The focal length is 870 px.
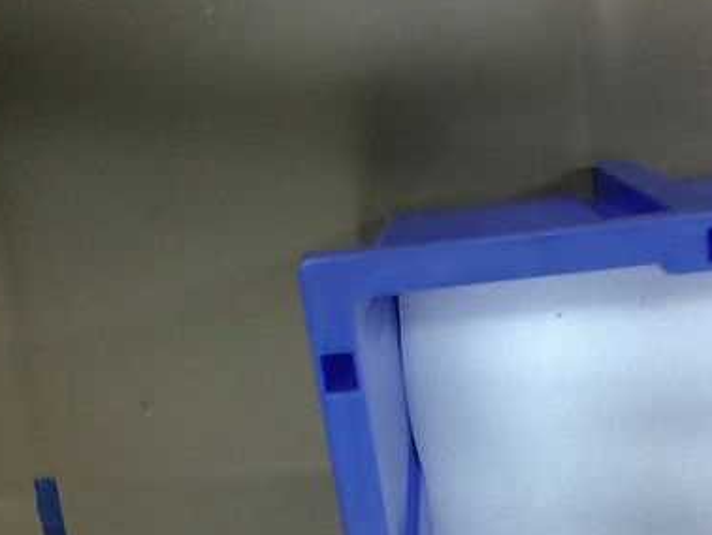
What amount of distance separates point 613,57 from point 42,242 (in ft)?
0.759

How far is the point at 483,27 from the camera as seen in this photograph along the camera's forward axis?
12.74 inches

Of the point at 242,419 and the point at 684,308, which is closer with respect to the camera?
the point at 684,308

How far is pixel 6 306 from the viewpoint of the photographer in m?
0.359

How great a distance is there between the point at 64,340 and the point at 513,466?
7.37 inches

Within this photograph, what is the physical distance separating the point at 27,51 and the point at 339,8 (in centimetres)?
11.9

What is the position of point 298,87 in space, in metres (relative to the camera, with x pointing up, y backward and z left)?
(0.068, -0.334, 0.021)

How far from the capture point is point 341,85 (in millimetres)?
332

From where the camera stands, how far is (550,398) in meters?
0.330

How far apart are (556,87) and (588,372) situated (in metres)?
0.108

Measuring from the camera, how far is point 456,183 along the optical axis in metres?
0.335

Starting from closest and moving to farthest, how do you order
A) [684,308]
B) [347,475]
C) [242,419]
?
[347,475]
[684,308]
[242,419]

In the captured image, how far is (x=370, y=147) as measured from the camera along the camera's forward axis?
33.5 cm

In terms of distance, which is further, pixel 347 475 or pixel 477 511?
pixel 477 511

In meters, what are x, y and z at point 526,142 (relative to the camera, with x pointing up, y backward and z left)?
(0.047, -0.330, -0.065)

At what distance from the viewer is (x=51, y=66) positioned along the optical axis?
340mm

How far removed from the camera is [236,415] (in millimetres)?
360

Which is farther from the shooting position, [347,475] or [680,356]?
[680,356]

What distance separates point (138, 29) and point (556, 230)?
0.661 ft

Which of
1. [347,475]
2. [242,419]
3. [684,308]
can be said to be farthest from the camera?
[242,419]

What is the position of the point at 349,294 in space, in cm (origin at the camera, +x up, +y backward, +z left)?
(-0.7, -20.7, 0.2)

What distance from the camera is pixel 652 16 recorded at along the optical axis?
0.318 metres

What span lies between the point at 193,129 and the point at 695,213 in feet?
0.672
